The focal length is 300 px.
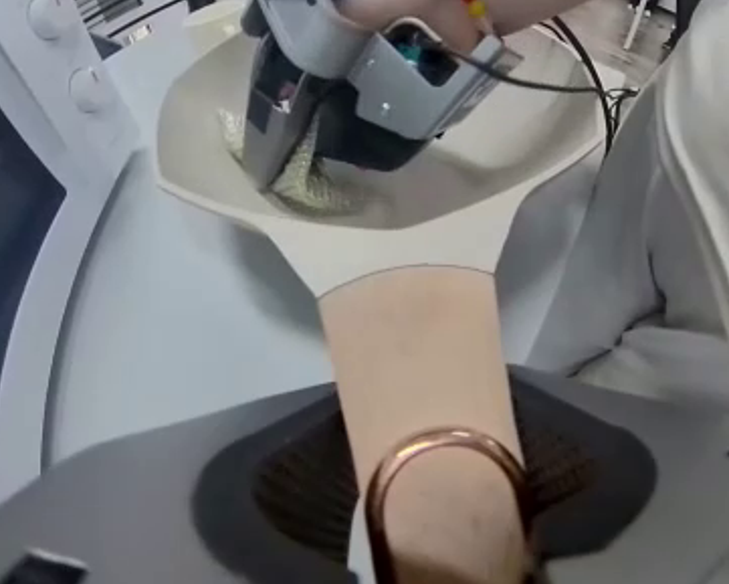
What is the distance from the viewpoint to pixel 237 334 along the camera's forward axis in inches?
7.24

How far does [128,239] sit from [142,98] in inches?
11.53

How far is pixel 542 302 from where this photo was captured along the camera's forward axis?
0.171 m

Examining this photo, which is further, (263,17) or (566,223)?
(566,223)

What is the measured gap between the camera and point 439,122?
0.109m

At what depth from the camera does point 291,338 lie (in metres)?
0.179

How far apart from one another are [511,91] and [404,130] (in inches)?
6.12

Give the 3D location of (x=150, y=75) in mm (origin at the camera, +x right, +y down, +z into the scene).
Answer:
(-377, -337, 385)

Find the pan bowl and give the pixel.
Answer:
(519,150)

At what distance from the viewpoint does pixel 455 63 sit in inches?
3.77

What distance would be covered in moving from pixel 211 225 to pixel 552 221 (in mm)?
255

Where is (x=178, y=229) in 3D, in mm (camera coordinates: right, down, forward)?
(-148, -44, 224)

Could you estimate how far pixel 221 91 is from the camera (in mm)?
217

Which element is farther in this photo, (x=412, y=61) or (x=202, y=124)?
(x=202, y=124)

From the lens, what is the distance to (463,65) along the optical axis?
0.092m

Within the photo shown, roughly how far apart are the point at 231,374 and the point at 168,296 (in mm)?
77

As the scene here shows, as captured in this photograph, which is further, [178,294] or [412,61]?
[178,294]

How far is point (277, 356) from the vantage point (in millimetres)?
176
